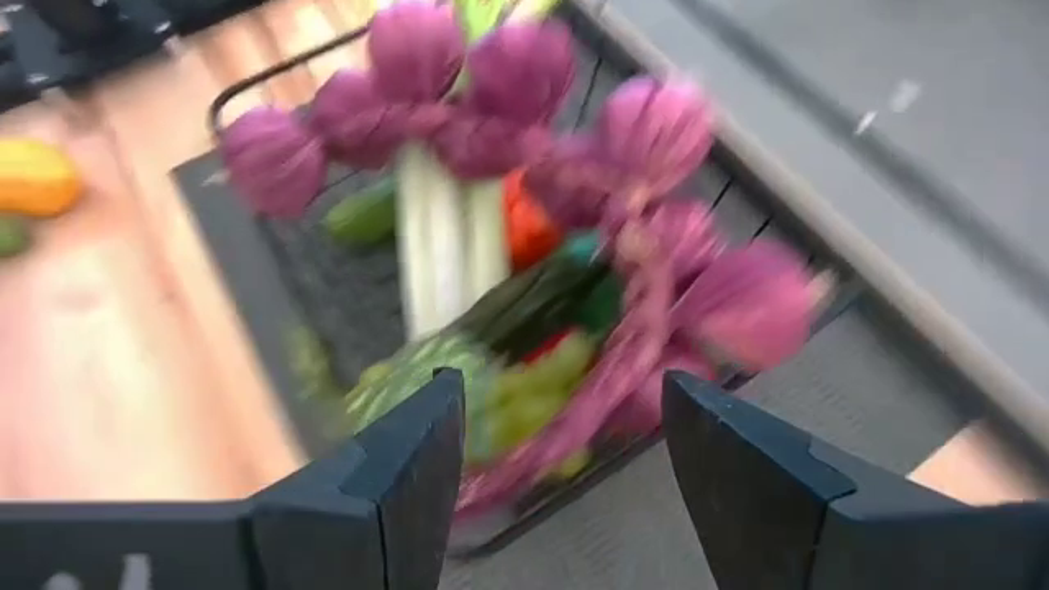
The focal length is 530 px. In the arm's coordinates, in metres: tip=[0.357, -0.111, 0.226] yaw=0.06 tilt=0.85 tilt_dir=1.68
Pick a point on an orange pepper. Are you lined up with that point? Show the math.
Orange pepper: at (533, 235)
Going straight down, the gripper lands at: (562, 465)
Error right in the picture ~ -0.012 m
Error up in the picture ~ 0.152 m
Picture right, in the arm's axes = (cos(yaw), sin(yaw)) = (cos(0.06), sin(0.06)) = (0.998, 0.060)
Picture up, in the arm's axes = (-sin(yaw), cos(yaw)) = (-0.060, 0.998)
Move = error right * picture right + error up * picture up = -0.012 * (0.998, 0.060) + 0.152 * (-0.060, 0.998) = (-0.021, 0.151) m
Goal = tip + move = (0.357, -0.111) + (-0.021, 0.151) = (0.336, 0.040) m
Length of the move = sqrt((-0.021)**2 + 0.151**2) = 0.152 m
Lined up (within 0.02 m)? 0.152 >= 0.02, so no
